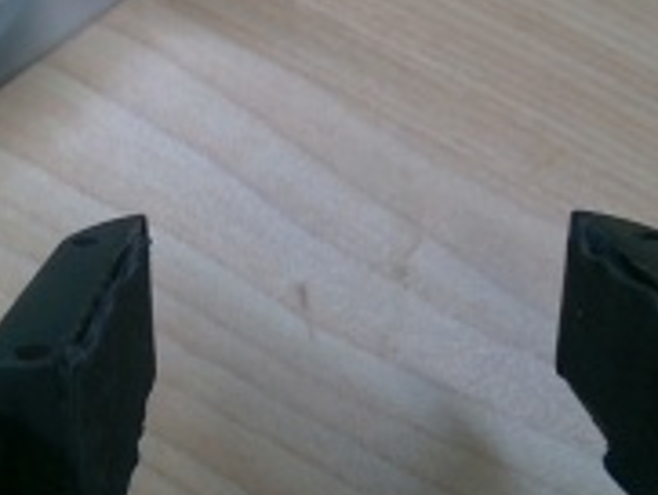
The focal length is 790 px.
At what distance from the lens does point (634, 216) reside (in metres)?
0.15

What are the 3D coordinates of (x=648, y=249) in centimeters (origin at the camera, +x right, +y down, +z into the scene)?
(3.5, 0.0, 8.8)

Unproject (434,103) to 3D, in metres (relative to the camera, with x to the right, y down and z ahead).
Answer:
(0.020, -0.028, 0.154)

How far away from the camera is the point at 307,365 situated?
0.13m

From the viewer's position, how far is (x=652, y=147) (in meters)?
0.15

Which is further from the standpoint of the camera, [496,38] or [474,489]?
[496,38]

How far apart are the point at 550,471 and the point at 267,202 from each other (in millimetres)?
64

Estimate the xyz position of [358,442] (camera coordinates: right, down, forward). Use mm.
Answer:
(4, 30, 125)

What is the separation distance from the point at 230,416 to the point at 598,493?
5.8cm

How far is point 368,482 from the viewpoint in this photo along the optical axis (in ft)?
0.40

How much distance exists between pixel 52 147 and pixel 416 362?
0.248ft

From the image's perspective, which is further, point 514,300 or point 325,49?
point 325,49

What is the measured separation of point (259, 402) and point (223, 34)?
75mm

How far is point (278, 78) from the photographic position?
0.502 feet

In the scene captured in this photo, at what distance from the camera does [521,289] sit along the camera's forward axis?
0.454 feet

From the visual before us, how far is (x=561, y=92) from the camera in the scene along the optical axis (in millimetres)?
157

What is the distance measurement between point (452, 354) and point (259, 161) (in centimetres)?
4.9

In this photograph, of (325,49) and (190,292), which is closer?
(190,292)

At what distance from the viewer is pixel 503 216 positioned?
0.473ft

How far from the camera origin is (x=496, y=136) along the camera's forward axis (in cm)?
15.2
